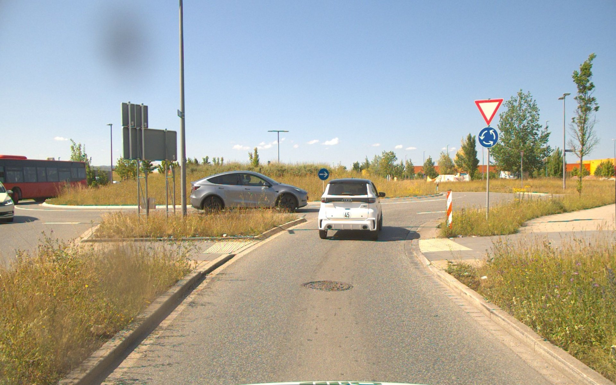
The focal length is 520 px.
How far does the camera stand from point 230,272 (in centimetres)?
857

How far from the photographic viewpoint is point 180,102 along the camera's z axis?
14.2m

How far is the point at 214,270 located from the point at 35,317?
473 centimetres

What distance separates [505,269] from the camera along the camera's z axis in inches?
269

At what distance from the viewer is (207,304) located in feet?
21.1

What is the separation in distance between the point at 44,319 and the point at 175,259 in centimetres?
447

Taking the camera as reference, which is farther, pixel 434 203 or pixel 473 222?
pixel 434 203

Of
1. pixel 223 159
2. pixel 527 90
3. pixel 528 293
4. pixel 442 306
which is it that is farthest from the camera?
pixel 527 90

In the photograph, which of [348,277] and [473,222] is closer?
[348,277]

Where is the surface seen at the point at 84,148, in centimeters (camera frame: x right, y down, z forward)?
(-3341, -574, 7571)

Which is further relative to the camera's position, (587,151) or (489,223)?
(587,151)

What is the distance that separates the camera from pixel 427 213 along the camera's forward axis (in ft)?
62.9

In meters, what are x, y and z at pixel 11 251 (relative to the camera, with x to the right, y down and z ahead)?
(-6.83, 1.34, 11.71)

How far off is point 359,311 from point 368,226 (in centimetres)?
673

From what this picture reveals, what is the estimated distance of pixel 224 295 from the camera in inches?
271

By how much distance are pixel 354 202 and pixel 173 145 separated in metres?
6.44

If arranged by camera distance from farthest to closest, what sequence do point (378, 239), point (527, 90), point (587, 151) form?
point (527, 90) > point (587, 151) > point (378, 239)

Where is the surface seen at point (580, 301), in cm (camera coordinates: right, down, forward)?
(254, 101, 492)

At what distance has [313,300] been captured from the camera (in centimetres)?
668

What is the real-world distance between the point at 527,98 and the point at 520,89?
195cm

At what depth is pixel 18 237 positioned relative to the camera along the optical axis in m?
14.4

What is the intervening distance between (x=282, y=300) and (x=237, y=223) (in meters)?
7.03

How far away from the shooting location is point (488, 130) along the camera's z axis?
1529 cm
